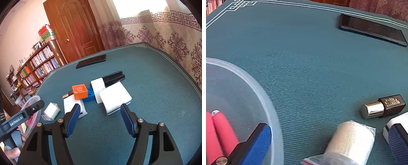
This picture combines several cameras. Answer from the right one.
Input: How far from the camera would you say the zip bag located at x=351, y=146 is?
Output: 13.2 centimetres
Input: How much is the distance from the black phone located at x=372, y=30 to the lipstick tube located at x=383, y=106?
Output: 22.3 centimetres
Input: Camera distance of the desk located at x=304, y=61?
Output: 25.8 centimetres
